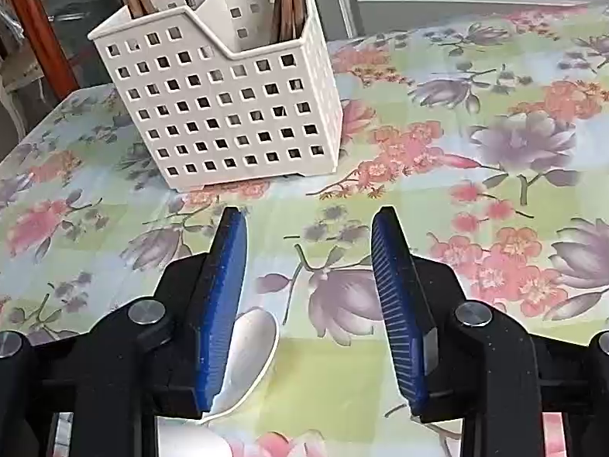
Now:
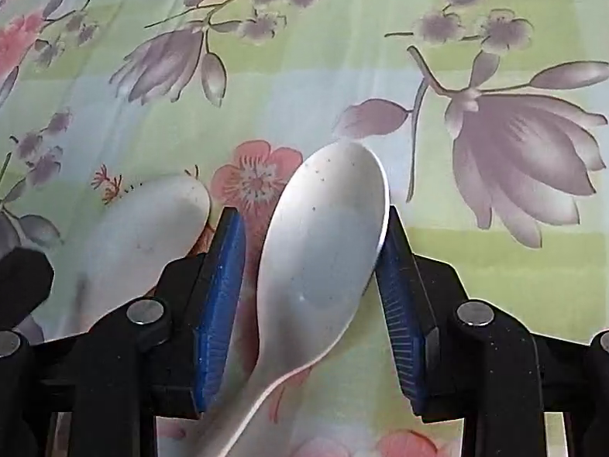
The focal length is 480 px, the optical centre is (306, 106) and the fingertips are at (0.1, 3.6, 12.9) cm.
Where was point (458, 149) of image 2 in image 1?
[312, 299]
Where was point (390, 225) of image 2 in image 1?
[273, 339]
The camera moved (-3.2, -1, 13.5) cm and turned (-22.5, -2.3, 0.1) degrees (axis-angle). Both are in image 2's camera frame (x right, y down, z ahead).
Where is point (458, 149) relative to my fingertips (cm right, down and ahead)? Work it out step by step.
Match in image 1: (312, 299)
Lens distortion: small
Without the rotation = (312, 299) rotated by (22.5, 2.3, -0.1) degrees = (331, 101)
Shift in x = 331 - 458 = -127 px
Pixels from centre = 331 - 306 = 25 px
Depth = (focal length · move right - pixels from centre · move ahead) / shift = (480 · (-3.2) - 25 · 13.5) / (-127) = (-1536 - 337.5) / (-127) = -1873.5 / (-127) = 14.8 cm
Right of the camera ≈ 4.9 cm
Down from the camera ≈ 1.4 cm
Offset = (right, down, depth) - fingertips = (4.9, 1.4, 14.8) - (0.1, 3.6, 12.9) = (4.8, -2.2, 1.9) cm
Is that point where the fingertips would close? no
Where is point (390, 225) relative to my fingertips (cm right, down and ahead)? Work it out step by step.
Match in image 1: (273, 339)
Lens distortion: too large to triangulate
Estimated depth ≈ 11.5 cm
Right of the camera = (x - centre x) · depth / focal length = (390 - 306) · 11.5 / 480 = 2.0 cm
Down from the camera = (y - centre y) · depth / focal length = (225 - 106) · 11.5 / 480 = 2.9 cm
Offset = (right, down, depth) - fingertips = (2.0, 2.9, 11.5) - (0.1, 3.6, 12.9) = (1.9, -0.7, -1.4) cm
Is that point where the fingertips would close? maybe
